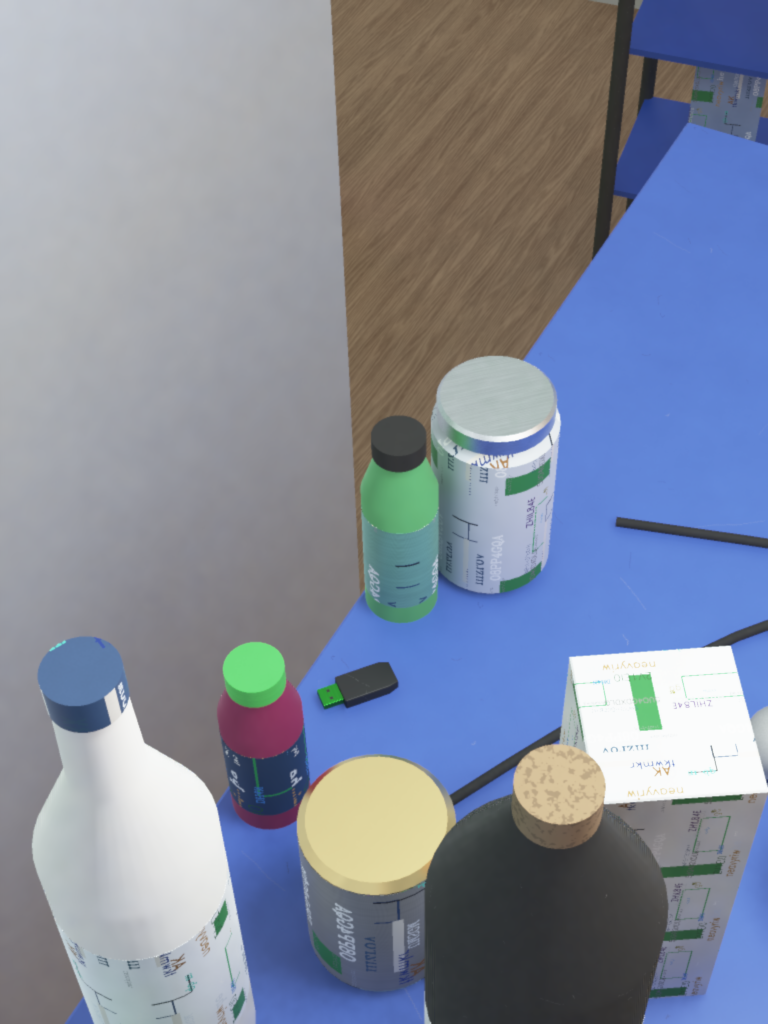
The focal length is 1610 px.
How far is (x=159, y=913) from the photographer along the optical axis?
635mm

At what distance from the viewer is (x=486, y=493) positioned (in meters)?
0.89

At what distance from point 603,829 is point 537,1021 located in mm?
75

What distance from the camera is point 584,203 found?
262.8 centimetres

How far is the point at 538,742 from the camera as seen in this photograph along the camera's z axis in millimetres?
890

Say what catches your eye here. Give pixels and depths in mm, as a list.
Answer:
- can (371,867): 727 mm

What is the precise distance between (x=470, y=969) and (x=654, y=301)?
670mm

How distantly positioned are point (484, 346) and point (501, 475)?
5.094 ft

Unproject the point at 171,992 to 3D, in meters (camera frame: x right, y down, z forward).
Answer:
(-0.091, 0.205, 0.686)

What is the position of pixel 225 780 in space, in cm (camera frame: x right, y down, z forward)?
(-17.9, 30.3, 181.6)

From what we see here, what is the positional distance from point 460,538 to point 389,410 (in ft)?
4.63

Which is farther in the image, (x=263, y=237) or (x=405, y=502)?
(x=263, y=237)

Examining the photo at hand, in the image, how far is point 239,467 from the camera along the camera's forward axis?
1.55 m

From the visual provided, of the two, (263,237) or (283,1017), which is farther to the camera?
(263,237)

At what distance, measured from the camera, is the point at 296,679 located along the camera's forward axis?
1906 mm

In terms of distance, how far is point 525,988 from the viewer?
0.55 meters

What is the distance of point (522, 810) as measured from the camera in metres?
0.52

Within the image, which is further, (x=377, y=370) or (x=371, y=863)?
(x=377, y=370)
